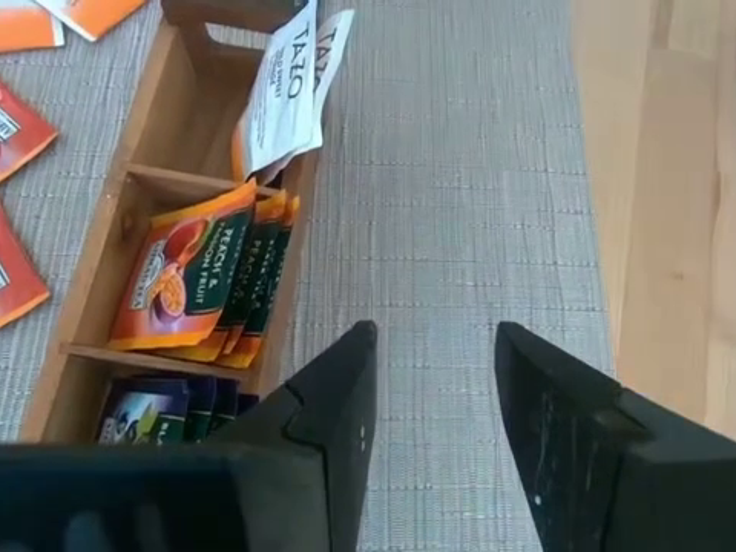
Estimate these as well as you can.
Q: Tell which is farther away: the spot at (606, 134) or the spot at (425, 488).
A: spot at (606, 134)
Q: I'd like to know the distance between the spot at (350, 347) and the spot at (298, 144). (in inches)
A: 4.6
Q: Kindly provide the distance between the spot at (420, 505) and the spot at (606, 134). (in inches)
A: 8.9
